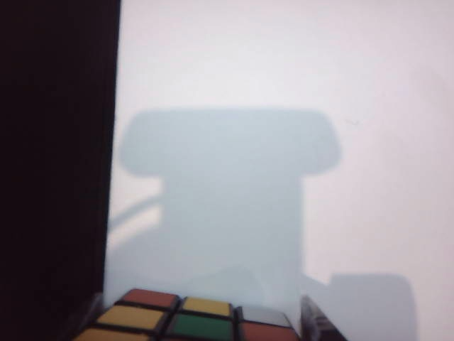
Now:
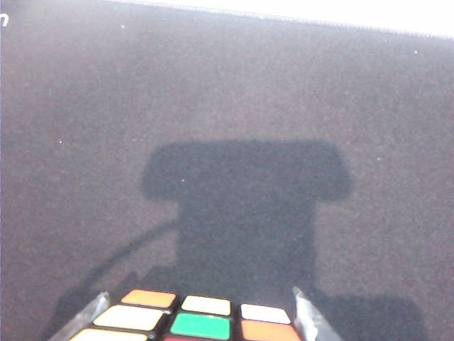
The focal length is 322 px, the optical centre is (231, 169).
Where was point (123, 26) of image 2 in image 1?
out of view
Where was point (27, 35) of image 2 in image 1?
out of view
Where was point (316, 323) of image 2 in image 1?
on the gripper
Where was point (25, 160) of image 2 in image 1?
out of view
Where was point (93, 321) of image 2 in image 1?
on the gripper
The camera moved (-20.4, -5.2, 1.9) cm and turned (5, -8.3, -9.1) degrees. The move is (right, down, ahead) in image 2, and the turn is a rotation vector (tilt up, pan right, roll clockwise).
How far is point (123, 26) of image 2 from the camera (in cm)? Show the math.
Same point in image 1: out of view, so can't triangulate
Depth ≈ 15.4 cm
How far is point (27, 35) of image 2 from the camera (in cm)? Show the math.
Same point in image 1: out of view, so can't triangulate
Depth ≈ 15.7 cm
